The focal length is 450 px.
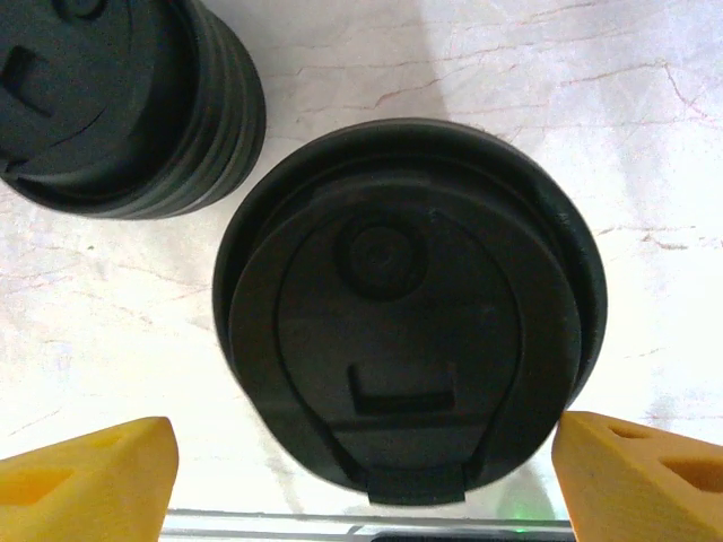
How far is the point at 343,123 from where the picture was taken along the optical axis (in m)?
0.191

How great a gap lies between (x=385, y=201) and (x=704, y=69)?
0.174 metres

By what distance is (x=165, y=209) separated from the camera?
162 mm

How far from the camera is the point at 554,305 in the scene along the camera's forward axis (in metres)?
0.077

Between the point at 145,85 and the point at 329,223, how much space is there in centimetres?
8.6

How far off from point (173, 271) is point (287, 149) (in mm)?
89

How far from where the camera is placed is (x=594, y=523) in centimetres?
7.9

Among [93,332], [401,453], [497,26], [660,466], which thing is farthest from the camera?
[93,332]

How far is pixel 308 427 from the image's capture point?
0.089 meters

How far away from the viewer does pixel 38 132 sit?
12.9 cm

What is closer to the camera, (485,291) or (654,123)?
(485,291)

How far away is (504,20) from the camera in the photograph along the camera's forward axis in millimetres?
170

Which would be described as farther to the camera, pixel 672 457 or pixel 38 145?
pixel 38 145

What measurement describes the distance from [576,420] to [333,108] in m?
0.153

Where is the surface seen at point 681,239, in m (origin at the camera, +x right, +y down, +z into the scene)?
(0.144, -0.015, 0.195)

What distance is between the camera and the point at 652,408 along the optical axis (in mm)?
229

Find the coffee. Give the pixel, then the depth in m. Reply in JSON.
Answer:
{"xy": [407, 350], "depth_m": 0.082}

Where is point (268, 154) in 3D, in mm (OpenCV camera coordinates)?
(-40, -53, 200)
